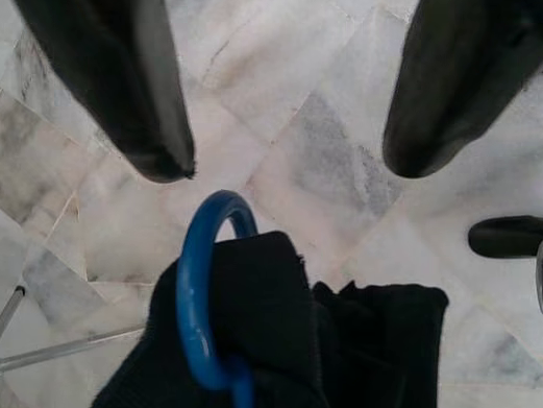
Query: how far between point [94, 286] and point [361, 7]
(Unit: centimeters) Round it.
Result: ~77 centimeters.
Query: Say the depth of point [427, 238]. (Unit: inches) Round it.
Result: ~27 inches.
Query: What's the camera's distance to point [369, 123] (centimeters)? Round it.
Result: ~68 centimeters.
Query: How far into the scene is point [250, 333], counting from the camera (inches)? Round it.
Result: ~4 inches.
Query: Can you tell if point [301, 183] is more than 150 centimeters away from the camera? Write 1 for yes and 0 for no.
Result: 0
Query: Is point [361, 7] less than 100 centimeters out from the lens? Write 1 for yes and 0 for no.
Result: 1
